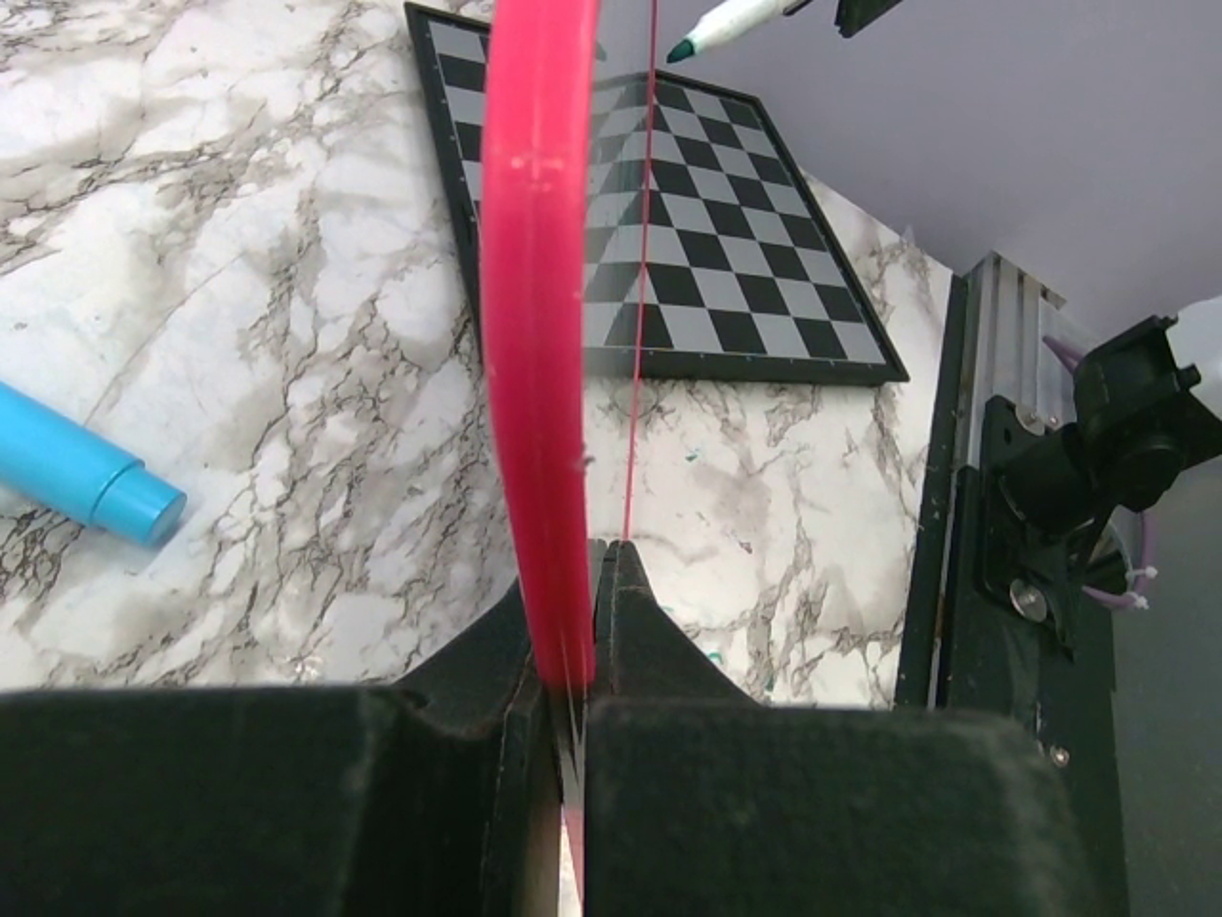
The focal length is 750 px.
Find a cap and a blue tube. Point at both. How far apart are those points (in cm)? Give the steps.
Cap: pixel (138, 507), depth: about 27.8 cm
Blue tube: pixel (58, 463), depth: about 27.2 cm
Gap across the image: about 3.0 cm
Depth gap = 27.8 - 27.2 = 0.6 cm
Distance = sqrt(gap across the image^2 + depth gap^2) = sqrt(3.0^2 + 0.6^2) = 3.1 cm
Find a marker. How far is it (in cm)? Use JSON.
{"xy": [697, 39], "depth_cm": 16.1}
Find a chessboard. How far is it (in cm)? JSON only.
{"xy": [718, 268], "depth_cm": 51.0}
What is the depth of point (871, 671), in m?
0.413
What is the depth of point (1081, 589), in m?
0.517
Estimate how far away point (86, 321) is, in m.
0.333
